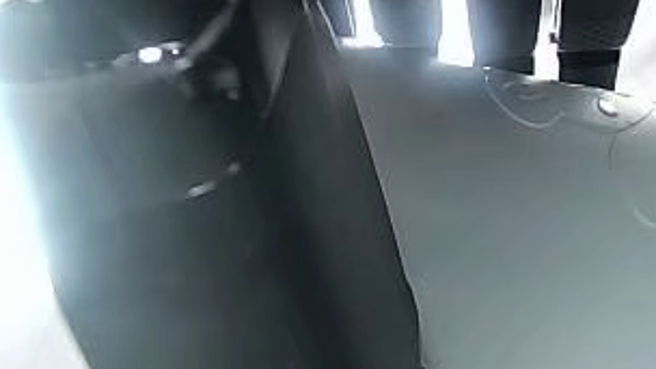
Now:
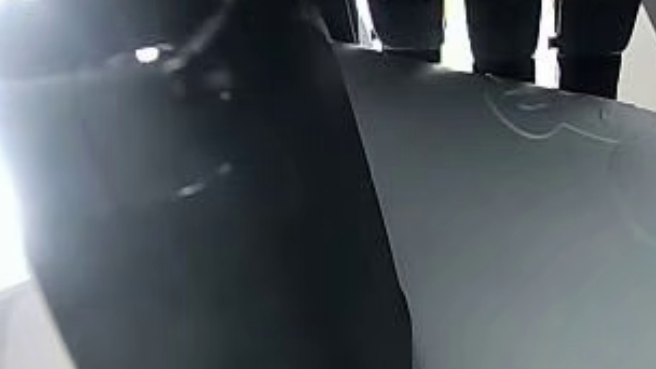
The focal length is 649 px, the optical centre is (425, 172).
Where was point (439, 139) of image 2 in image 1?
moved
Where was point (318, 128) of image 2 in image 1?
on the gripper
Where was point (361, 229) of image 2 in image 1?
on the gripper
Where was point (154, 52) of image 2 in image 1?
moved
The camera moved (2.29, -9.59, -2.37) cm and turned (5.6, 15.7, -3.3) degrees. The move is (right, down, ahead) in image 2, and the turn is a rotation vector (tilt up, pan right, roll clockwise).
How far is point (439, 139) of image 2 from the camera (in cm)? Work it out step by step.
Same point in image 1: it moved, so can't triangulate
Depth by eye: about 9.3 cm
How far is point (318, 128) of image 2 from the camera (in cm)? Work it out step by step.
Same point in image 1: it moves with the camera, so can't triangulate
Depth by eye: about 6.3 cm
